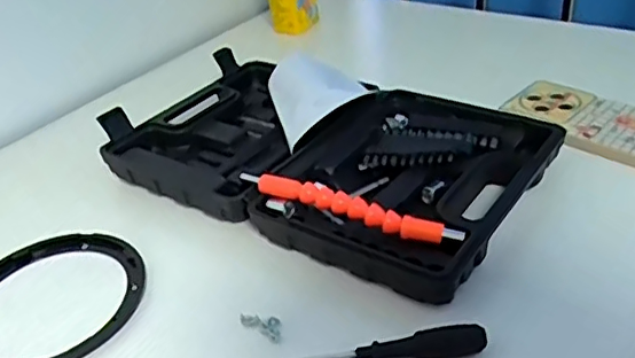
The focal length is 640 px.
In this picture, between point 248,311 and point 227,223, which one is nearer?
point 248,311

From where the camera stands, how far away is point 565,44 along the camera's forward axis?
80.8cm

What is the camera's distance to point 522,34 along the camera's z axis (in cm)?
83.6

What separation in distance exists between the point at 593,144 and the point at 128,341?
39.3cm

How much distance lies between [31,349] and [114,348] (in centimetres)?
5.6

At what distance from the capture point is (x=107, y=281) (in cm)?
45.8

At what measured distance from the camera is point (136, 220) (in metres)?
0.520

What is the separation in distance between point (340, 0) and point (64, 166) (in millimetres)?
611

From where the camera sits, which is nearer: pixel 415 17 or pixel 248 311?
pixel 248 311

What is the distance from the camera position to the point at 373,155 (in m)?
0.518

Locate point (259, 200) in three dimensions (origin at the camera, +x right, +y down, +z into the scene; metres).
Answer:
(-0.043, 0.016, 0.471)

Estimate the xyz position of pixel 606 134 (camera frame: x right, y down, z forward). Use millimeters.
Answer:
(242, -37, 535)

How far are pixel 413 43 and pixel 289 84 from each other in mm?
509

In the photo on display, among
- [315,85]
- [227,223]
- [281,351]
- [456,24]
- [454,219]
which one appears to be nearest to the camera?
[281,351]

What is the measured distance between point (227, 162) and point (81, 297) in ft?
0.541

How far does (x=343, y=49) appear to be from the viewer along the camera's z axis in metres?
1.208

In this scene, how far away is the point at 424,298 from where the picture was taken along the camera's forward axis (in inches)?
15.81

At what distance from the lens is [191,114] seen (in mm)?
674

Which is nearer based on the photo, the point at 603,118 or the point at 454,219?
the point at 454,219

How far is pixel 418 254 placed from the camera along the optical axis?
421mm

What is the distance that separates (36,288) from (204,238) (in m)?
0.126

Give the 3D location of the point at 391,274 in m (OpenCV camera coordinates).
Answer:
(0.047, 0.060, 0.404)

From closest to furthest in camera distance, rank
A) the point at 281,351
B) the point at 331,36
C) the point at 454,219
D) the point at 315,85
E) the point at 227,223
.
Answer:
the point at 281,351
the point at 454,219
the point at 227,223
the point at 315,85
the point at 331,36
